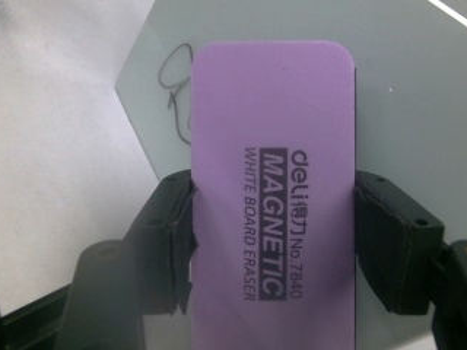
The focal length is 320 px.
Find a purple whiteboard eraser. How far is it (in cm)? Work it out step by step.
Position in the image: (272, 301)
Endpoints: (194, 196), (352, 196)
Size in pixels = 352 - 194 = 158 px
Real size ~ 4.1 cm
Distance = focal length * real size / size in pixels = 320 * 4.1 / 158 = 8.3 cm
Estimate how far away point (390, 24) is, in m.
0.106
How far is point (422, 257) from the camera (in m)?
0.065
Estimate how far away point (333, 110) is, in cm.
8.2
